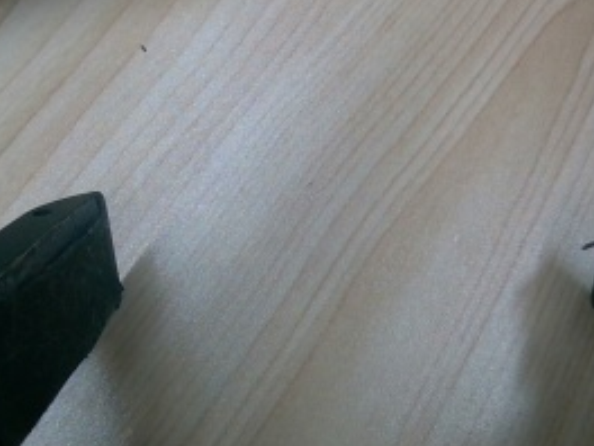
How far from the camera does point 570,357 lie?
8.9 centimetres

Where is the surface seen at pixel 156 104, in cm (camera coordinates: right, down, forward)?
(-3.2, -2.7, 11.3)

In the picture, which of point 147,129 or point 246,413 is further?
point 147,129

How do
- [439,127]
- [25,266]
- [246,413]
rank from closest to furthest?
[25,266]
[246,413]
[439,127]

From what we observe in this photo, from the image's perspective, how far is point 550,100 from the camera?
110 millimetres

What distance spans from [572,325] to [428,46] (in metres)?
0.07

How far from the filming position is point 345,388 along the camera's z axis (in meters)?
0.09

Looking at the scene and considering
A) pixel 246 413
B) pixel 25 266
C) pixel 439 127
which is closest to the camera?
pixel 25 266

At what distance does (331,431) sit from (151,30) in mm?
101

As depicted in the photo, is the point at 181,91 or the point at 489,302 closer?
the point at 489,302

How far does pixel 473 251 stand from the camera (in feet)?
0.32

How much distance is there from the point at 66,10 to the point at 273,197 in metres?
0.07

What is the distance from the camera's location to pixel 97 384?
0.298 feet

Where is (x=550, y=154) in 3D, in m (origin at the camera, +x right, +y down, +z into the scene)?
(0.056, -0.015, 0.105)

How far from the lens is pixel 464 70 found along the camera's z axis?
0.11 metres

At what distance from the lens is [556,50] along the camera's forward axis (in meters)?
0.12

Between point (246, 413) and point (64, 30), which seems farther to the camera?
point (64, 30)

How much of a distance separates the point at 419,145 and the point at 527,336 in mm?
45

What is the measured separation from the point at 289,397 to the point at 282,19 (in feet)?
0.29

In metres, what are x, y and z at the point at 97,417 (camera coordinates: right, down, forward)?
(-0.035, 0.035, 0.088)

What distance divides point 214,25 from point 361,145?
4.9 centimetres

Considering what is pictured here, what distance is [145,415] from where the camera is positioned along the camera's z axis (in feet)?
0.29

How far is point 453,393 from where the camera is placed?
87 mm
